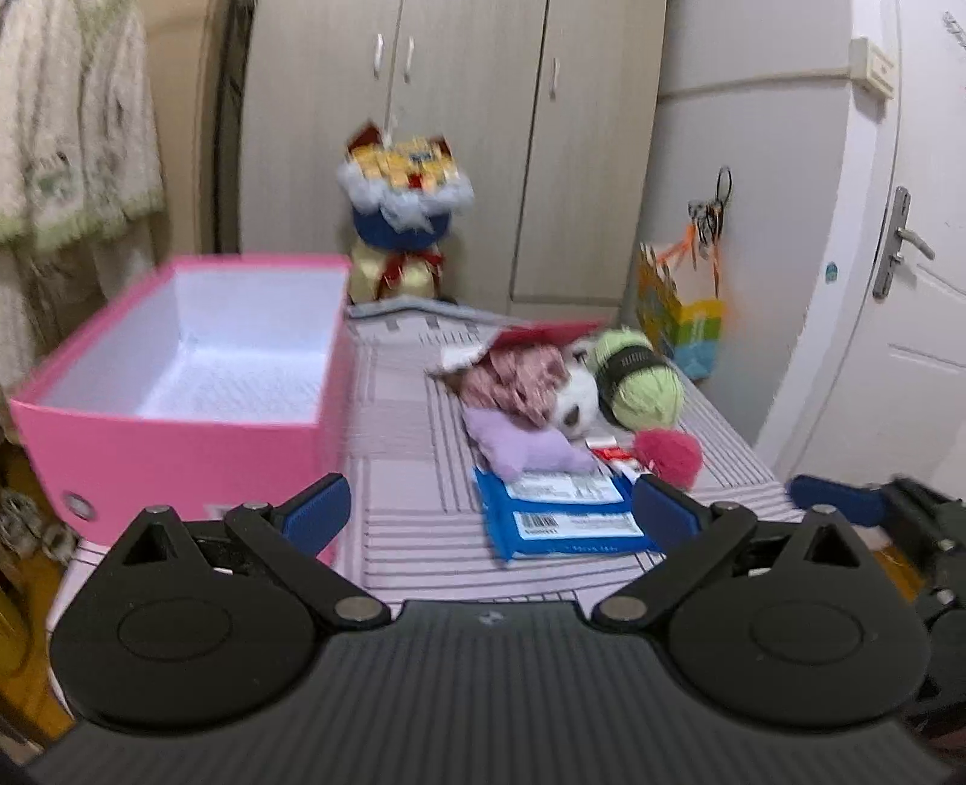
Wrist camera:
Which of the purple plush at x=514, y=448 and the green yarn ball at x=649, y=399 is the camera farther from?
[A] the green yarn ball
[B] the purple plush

A

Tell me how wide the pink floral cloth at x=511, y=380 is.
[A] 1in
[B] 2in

B

